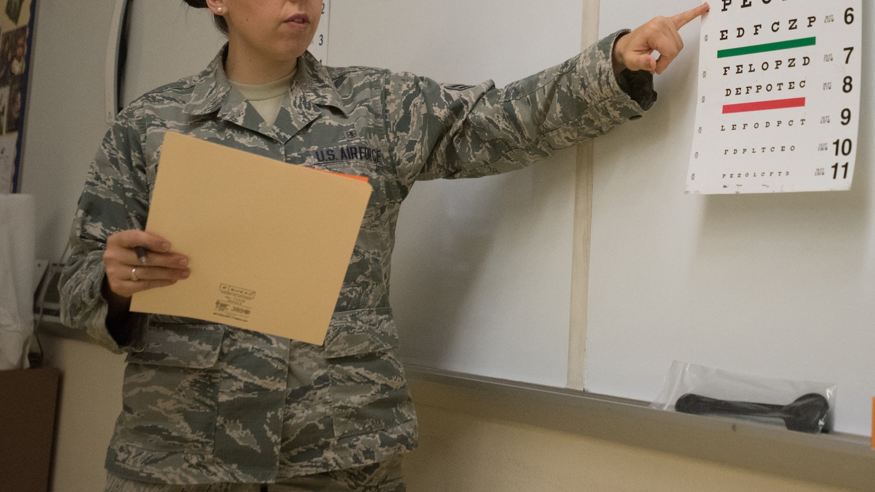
The estimated distance from the black handled instrument seen at [787, 413] to the camouflage uniform jacket seen at [357, 361] is 63 centimetres.
The manila folder lies at roughly 169 centimetres from the camera.
The direct distance between the white plastic bag seen at [746, 396] and the manila folder seen at [251, 238] works out to 68 centimetres.
The white plastic bag seen at [746, 396] lies at roughly 174 centimetres from the camera.
